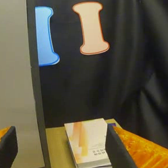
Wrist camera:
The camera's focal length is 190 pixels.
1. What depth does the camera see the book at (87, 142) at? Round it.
Looks like 26 inches.
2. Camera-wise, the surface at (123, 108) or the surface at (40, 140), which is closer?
The surface at (40, 140) is nearer the lens.
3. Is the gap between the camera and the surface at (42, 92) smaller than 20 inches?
No.
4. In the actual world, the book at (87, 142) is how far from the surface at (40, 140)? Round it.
Roughly 10 inches in a straight line.
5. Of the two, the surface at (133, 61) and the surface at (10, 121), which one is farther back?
Looks like the surface at (133, 61).
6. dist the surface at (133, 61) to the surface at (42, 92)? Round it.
22 inches or so.
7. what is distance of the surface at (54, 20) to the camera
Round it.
Around 34 inches.
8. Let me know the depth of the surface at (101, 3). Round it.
Depth: 37 inches.
